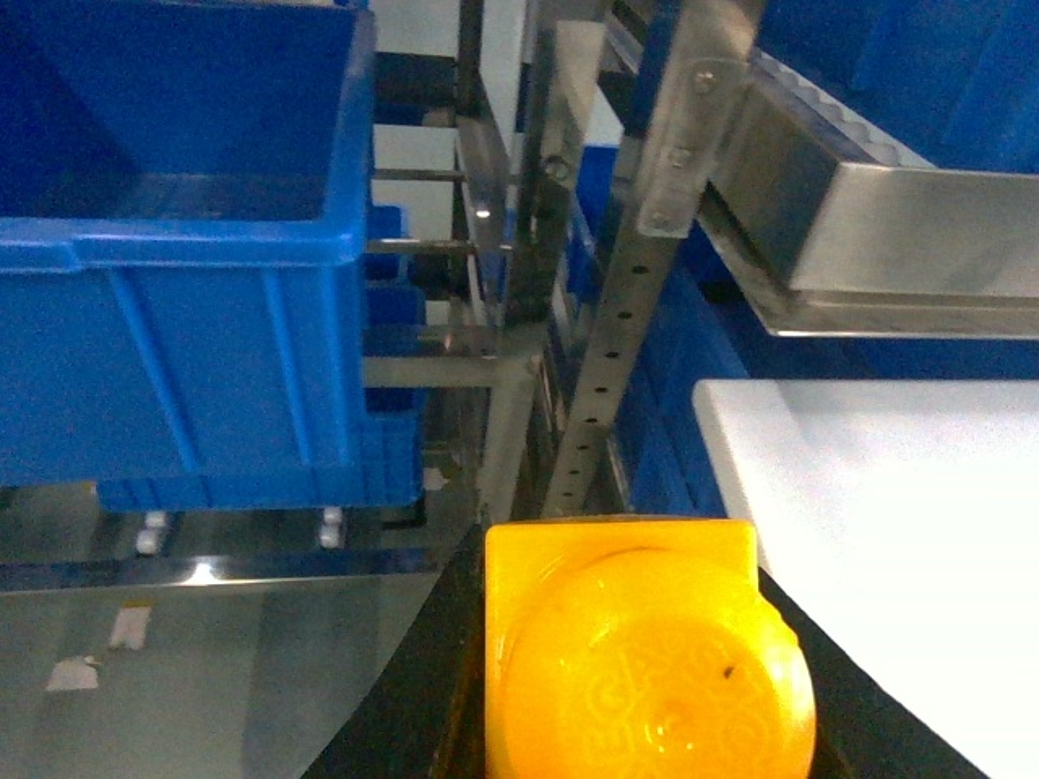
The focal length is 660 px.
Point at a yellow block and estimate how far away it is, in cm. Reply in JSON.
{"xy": [642, 666], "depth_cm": 6.1}
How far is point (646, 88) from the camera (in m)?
0.39
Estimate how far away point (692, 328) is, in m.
0.66
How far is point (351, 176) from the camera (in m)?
0.32
